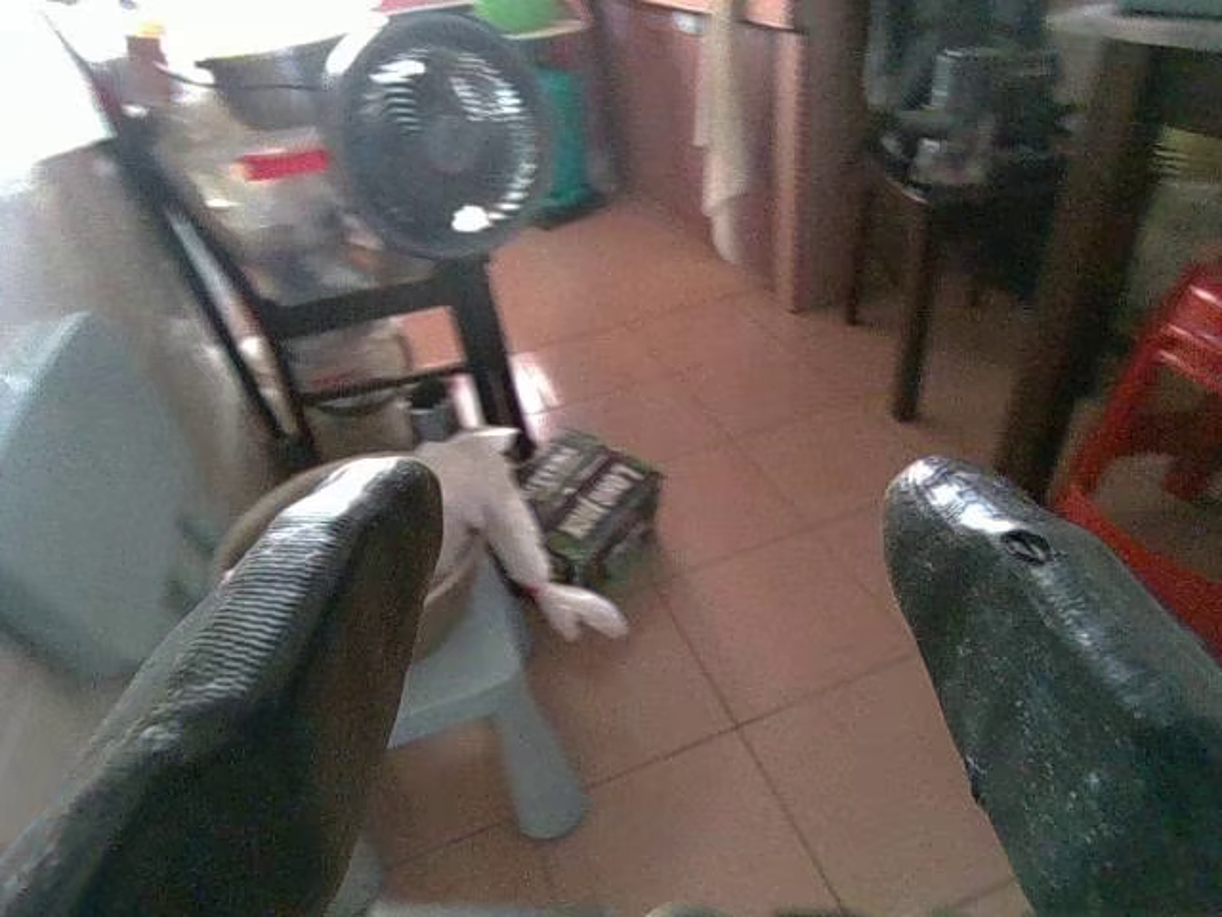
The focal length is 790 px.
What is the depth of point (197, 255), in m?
1.116
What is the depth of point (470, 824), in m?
0.913
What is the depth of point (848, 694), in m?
0.985
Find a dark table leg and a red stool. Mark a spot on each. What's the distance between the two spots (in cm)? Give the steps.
Dark table leg: at (1100, 205), depth: about 90.4 cm
Red stool: at (1180, 342), depth: about 87.2 cm
Offset across the image: about 17.9 cm
Depth offset = 90.4 - 87.2 = 3.2 cm
Straight-line distance = sqrt(offset across the image^2 + depth offset^2) = sqrt(17.9^2 + 3.2^2) = 18.2 cm
